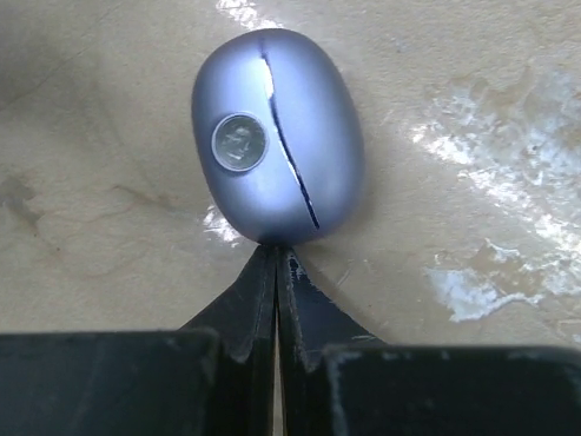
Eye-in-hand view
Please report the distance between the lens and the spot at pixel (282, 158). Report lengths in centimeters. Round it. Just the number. 12
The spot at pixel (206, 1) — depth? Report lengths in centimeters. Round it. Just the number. 15
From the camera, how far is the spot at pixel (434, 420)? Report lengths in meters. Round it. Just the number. 0.03
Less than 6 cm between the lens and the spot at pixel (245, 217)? no
